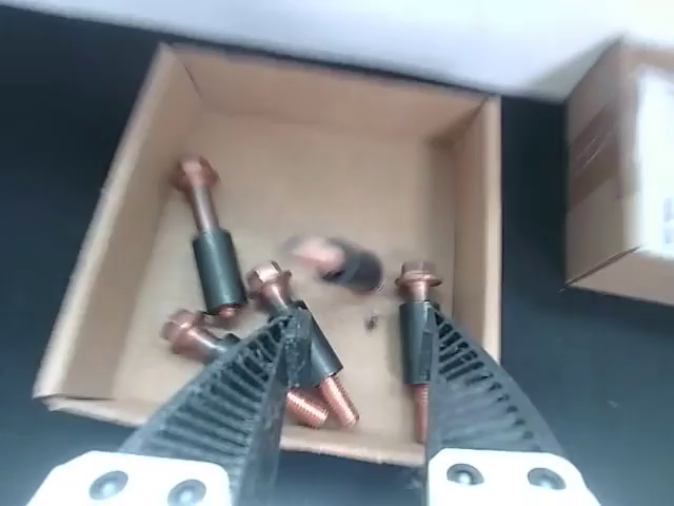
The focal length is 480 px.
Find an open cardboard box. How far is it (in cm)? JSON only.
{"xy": [126, 241], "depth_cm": 20.6}
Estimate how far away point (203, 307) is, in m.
0.22
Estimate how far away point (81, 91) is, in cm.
26.0
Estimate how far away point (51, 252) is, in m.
0.23
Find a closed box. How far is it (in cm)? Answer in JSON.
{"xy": [617, 179], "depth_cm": 20.5}
